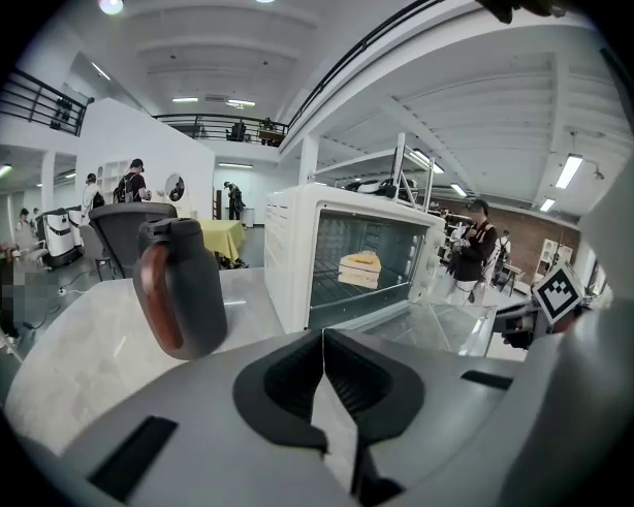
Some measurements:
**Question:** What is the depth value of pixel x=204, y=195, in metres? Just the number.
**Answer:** 2.81

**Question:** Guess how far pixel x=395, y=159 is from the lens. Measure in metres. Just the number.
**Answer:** 1.08

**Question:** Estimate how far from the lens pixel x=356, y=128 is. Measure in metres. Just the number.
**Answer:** 2.42

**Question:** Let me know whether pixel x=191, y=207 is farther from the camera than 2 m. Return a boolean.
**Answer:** True

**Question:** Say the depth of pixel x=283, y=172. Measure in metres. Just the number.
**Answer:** 5.19

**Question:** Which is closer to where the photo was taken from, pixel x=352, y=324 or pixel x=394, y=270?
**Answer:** pixel x=352, y=324

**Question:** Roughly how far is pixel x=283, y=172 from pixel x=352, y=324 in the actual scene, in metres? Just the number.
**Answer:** 5.89

